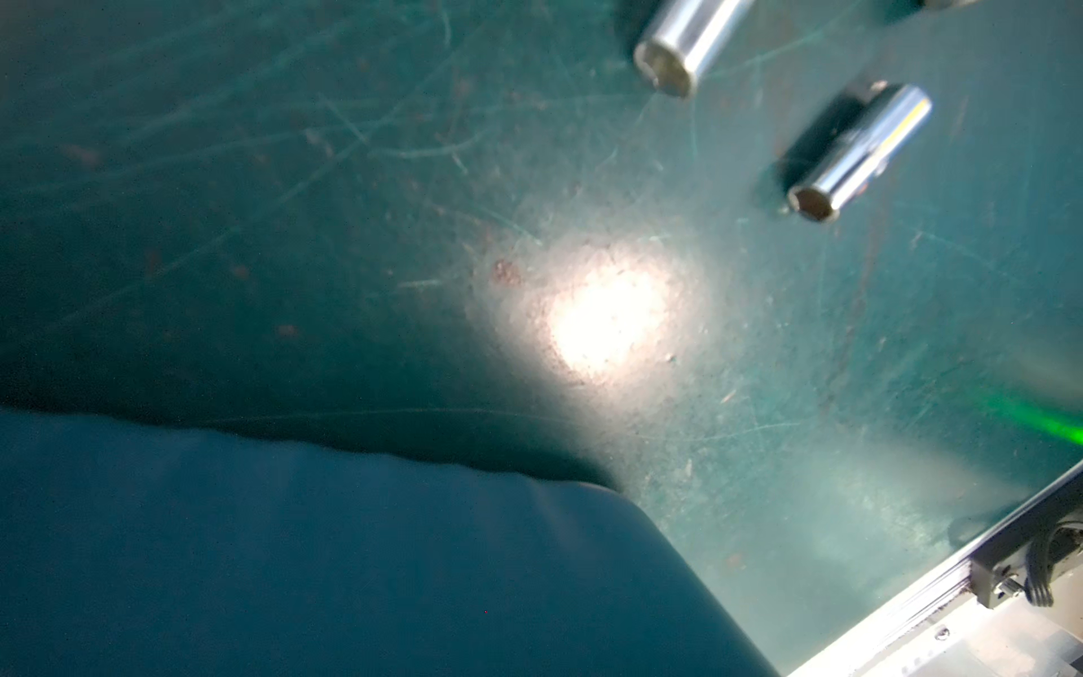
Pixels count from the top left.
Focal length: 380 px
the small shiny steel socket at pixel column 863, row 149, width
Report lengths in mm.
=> 12 mm
